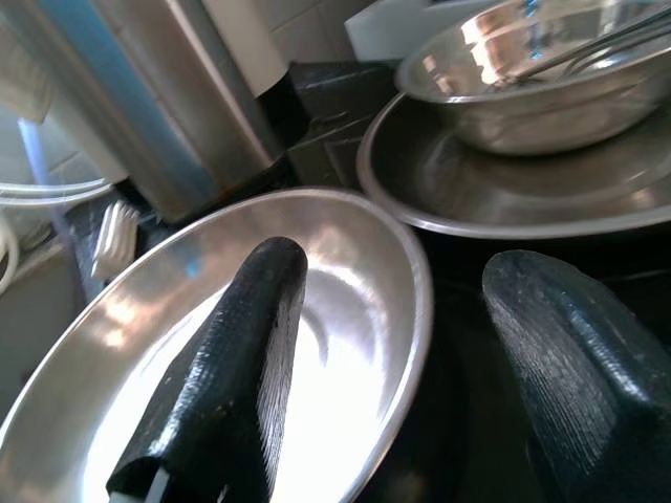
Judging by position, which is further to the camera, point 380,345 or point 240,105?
point 240,105

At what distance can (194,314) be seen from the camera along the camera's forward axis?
0.740 feet

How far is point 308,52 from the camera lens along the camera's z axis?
23.63 inches

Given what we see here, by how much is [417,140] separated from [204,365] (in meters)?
0.205

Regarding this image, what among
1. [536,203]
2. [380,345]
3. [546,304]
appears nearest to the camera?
[546,304]

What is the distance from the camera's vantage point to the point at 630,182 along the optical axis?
0.171m

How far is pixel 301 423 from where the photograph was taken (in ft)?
0.503

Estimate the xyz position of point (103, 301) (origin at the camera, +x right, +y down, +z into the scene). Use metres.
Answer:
(-0.121, 0.031, 0.218)

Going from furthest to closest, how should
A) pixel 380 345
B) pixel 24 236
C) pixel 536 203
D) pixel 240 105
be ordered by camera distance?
pixel 24 236, pixel 240 105, pixel 536 203, pixel 380 345

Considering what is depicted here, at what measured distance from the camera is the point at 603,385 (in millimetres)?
60

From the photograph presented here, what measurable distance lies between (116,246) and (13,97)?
0.144 m

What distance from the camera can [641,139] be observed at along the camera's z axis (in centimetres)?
18.1

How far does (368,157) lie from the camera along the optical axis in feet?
0.720

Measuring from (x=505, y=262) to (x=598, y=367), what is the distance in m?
0.033

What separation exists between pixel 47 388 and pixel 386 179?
0.187 meters

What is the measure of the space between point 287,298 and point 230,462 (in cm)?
2.9

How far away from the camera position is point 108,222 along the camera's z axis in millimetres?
331

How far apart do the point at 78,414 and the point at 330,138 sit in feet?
0.818

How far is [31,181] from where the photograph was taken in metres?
0.432

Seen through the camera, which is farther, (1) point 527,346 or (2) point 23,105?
(2) point 23,105

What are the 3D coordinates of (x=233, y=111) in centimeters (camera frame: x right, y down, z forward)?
(-7.3, -9.2, 29.9)

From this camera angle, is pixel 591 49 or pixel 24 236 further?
pixel 24 236

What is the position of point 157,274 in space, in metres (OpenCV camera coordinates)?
(-0.097, 0.017, 0.228)
